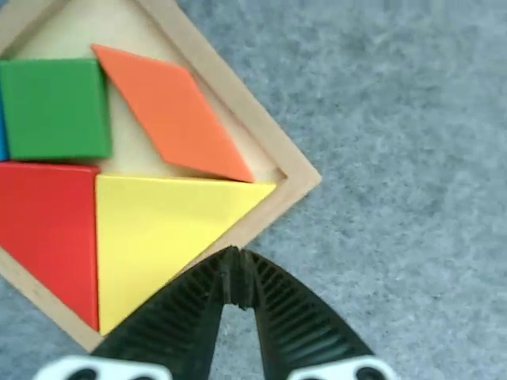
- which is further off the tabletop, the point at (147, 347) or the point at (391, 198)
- The point at (147, 347)
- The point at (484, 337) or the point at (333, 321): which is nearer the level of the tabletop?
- The point at (484, 337)
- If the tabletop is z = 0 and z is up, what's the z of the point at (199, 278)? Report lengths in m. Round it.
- 0.04 meters
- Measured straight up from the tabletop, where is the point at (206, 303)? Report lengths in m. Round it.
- 0.05 meters
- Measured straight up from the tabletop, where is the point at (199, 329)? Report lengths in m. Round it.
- 0.06 meters
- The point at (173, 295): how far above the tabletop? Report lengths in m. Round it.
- 0.05 meters
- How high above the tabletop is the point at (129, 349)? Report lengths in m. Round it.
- 0.07 meters
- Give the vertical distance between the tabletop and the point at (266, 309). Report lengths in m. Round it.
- 0.05 meters
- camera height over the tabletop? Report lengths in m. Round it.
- 0.14 meters
